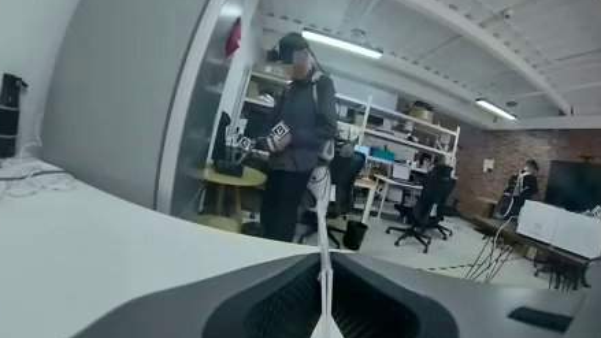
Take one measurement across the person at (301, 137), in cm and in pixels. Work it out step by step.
True size ≈ 38.9 cm
Edge pixels: (266, 133), (331, 142)
Apparent size = √((331 - 266)² + (142 - 133)²) = 66 px
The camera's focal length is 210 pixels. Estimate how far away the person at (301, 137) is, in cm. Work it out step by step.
Distance from the camera = focal length × true size / apparent size = 210 × 38.9 / 66 = 123.8 cm
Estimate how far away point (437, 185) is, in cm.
245.1
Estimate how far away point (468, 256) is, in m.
2.432
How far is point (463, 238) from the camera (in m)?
3.129
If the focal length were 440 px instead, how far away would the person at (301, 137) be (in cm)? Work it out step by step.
Distance from the camera = focal length × true size / apparent size = 440 × 38.9 / 66 = 259.3 cm
